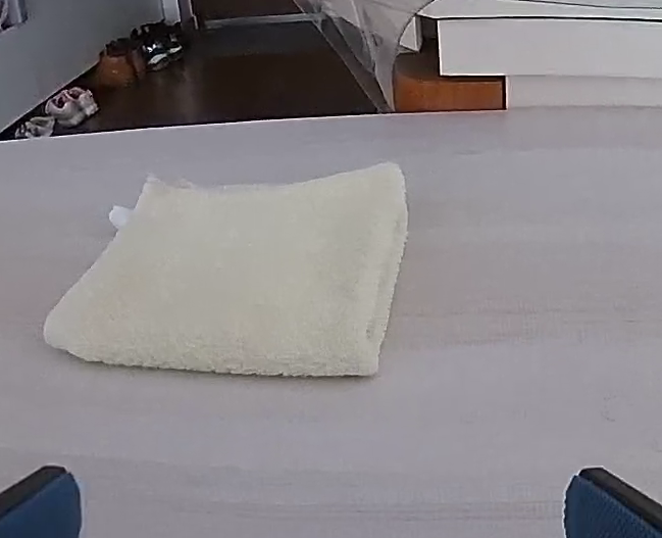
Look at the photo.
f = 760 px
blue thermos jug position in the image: not in the image
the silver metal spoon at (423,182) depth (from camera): not in the image
the towel at (240,273) depth (from camera): 33.1 cm
